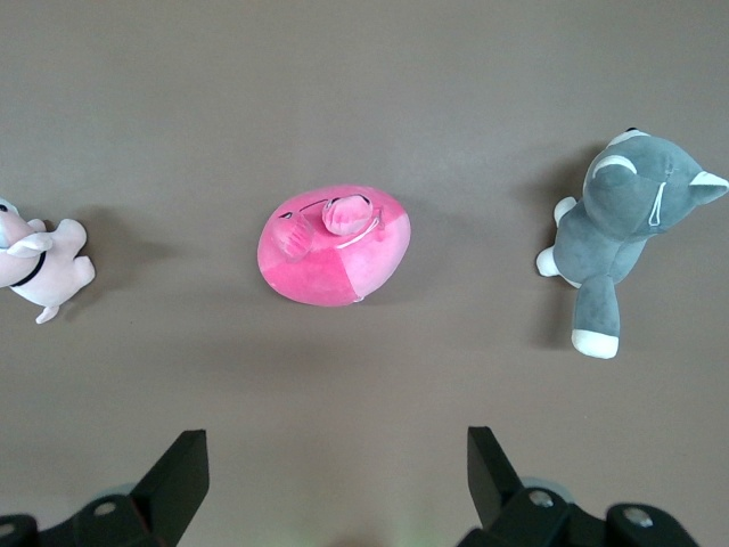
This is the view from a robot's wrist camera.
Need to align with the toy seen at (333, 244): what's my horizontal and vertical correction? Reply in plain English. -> The in-plane displacement between the gripper axis and the toy seen at (333, 244) amounts to 2 cm left and 6 cm up.
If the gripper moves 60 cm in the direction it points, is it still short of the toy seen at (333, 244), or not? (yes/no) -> no
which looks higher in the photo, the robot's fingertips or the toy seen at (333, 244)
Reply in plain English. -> In the photo, the toy seen at (333, 244) appears higher than the robot's fingertips.
